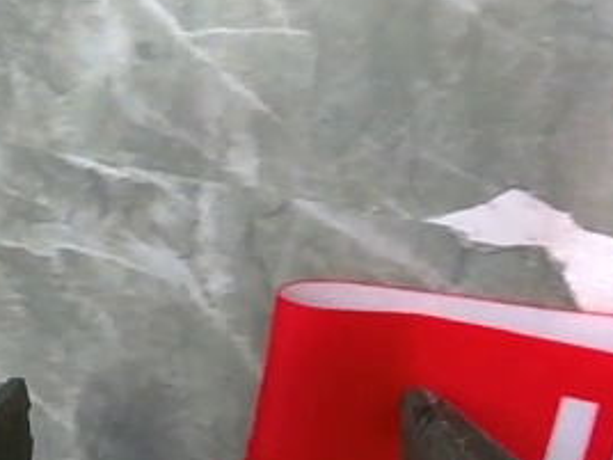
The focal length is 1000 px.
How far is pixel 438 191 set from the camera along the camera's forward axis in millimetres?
147

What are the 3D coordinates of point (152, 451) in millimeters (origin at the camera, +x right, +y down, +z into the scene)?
(-26, 37, 164)

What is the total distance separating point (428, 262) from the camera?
0.491 feet

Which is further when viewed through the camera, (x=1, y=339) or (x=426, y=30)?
(x=1, y=339)

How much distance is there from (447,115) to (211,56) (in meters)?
0.036

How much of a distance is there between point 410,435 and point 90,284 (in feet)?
0.191

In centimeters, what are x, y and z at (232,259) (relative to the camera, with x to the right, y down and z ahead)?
(-1.2, 0.5, 15.5)

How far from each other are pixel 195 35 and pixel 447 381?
2.52 inches

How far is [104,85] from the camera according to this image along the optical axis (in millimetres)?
152

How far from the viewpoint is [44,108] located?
0.507 feet

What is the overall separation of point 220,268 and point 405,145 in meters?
0.034

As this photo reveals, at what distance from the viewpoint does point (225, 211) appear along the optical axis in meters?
0.153

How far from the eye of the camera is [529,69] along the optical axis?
0.141 m

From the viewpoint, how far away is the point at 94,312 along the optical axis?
160 mm

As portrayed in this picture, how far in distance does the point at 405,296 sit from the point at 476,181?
20 mm

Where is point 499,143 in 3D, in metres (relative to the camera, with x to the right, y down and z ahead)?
(0.027, -0.012, 0.144)

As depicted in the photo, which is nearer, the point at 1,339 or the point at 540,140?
the point at 540,140

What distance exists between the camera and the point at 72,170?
0.512ft

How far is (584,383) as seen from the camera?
14.8cm
